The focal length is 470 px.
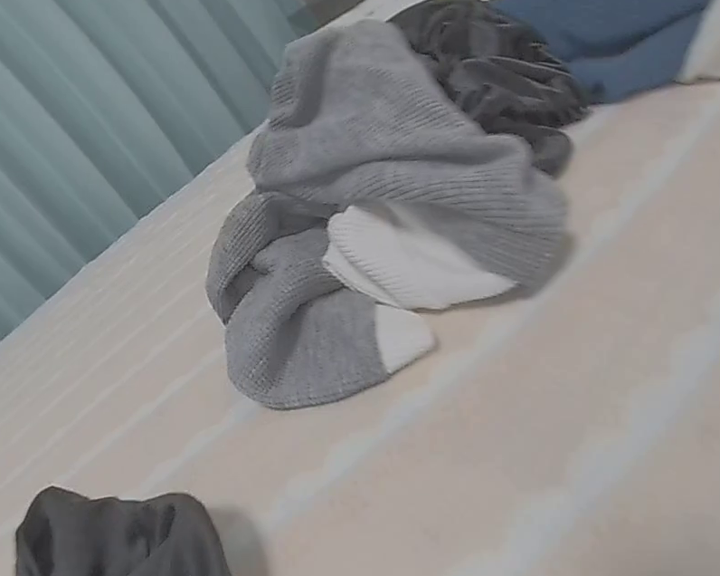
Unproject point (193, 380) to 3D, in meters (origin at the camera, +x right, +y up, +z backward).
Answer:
(-0.107, -0.059, -0.290)

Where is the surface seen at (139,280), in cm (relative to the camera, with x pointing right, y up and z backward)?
(-27.8, 1.9, -56.6)

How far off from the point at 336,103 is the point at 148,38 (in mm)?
1226

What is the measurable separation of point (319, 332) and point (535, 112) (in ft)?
0.704

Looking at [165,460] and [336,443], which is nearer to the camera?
[336,443]

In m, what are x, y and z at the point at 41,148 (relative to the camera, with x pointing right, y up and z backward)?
(-0.819, 0.434, -1.089)

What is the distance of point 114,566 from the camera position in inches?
6.14

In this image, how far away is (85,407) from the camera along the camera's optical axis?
13.30 inches

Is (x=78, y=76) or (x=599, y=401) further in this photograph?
(x=78, y=76)

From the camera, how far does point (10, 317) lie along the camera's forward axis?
1.115 m

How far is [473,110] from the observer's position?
302 mm

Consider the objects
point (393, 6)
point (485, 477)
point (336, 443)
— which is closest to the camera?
point (485, 477)

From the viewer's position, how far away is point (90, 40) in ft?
3.642

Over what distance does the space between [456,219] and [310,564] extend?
15.5 centimetres

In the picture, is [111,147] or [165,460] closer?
[165,460]

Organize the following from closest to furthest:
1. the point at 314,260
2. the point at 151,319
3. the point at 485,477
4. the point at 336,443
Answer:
the point at 485,477
the point at 336,443
the point at 314,260
the point at 151,319

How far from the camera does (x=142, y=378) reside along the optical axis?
32.8 centimetres

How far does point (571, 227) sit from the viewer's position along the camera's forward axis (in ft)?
0.832

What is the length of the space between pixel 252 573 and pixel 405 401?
3.72 inches

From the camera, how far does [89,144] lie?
1.160m

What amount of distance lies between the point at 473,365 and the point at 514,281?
42mm

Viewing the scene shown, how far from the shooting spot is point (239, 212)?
1.008ft

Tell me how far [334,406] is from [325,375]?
0.054 ft
